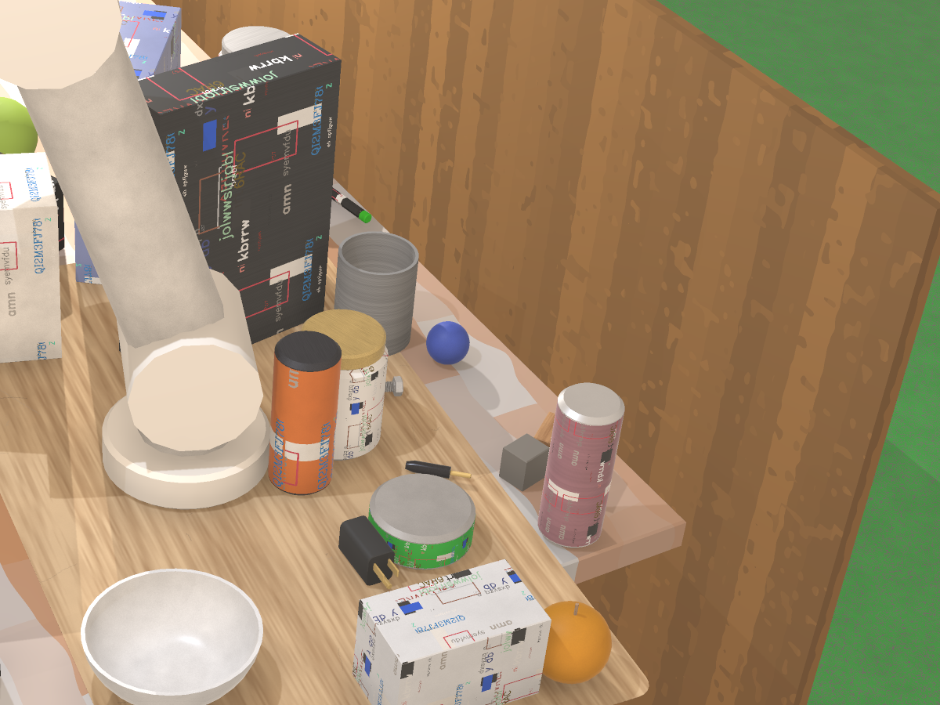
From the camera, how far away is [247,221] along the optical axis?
160.3 centimetres

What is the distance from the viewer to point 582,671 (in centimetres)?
135.1

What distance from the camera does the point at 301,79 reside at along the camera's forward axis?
1.564 m

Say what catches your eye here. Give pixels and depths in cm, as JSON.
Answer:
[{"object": "block", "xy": [524, 462], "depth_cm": 154.0}, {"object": "can", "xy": [580, 464], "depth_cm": 145.1}]

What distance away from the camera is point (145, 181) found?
1346 mm

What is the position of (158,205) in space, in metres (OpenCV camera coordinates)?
(-0.229, -0.108, 1.362)

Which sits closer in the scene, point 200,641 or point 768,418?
point 200,641

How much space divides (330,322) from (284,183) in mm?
150

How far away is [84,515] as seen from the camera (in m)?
1.476

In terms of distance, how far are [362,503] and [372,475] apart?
38mm

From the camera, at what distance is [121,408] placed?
153.6 cm

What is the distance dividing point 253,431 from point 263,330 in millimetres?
181

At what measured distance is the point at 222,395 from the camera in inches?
56.90

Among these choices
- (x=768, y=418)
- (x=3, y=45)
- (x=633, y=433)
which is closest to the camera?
(x=3, y=45)

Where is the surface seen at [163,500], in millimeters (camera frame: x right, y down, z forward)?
(-246, 119, 1484)

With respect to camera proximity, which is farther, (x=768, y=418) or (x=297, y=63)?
(x=768, y=418)

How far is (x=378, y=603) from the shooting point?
4.326 feet

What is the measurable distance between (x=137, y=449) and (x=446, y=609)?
0.323 metres
